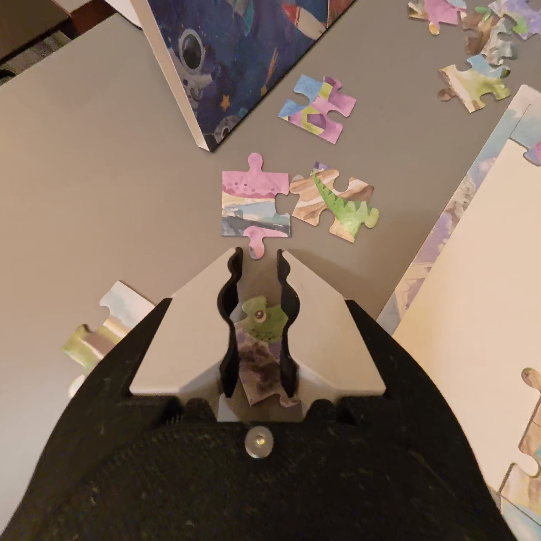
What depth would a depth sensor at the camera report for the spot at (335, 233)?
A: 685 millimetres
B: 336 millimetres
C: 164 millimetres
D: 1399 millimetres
C
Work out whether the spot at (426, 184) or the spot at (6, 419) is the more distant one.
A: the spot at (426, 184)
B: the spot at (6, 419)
A
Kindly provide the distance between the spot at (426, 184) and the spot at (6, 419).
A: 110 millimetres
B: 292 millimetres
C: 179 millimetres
B
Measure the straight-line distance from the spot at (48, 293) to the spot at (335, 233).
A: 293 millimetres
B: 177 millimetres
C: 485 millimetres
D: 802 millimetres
B
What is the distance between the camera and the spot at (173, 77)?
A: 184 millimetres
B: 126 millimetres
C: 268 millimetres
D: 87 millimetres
B
